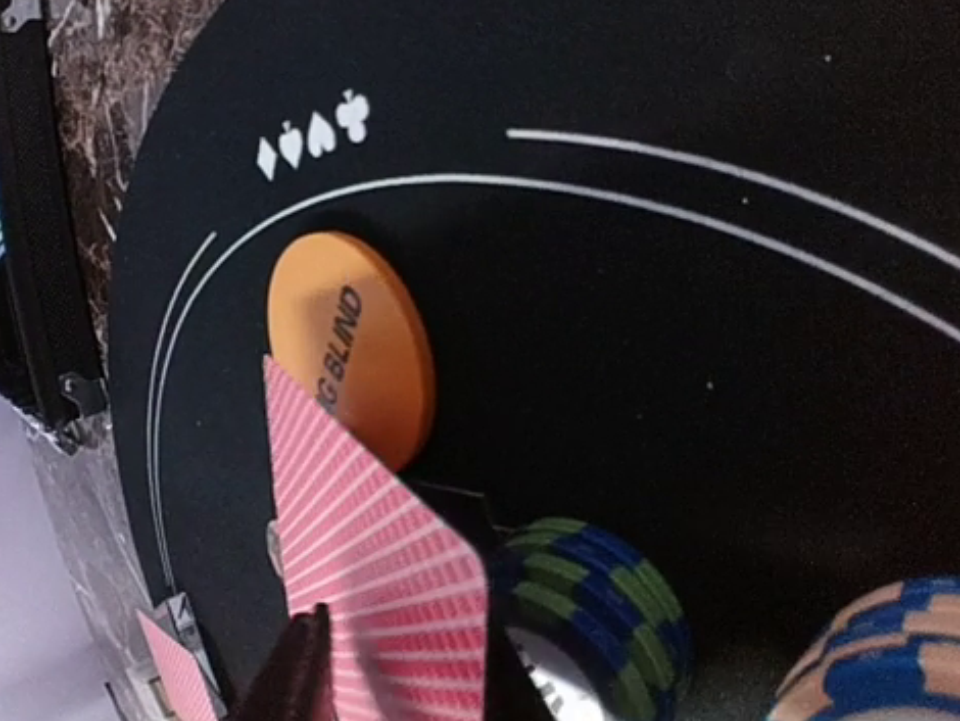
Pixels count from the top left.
Input: Depth of the single red-backed card seen at [380, 579] from the viewer? Roughly is fine. Tell me briefly.
Output: Its depth is about 89 millimetres.
Input: Which way and how far, horizontally and vertically, to line the fingers up with the single red-backed card seen at [380, 579]? Roughly is fine. Tell me briefly.
Output: Just 2 millimetres to the left and 13 millimetres up.
